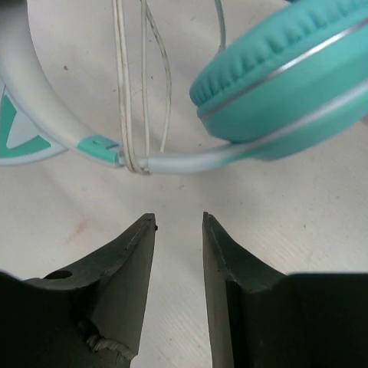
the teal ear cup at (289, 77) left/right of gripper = right
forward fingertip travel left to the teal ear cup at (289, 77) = 0.018 m
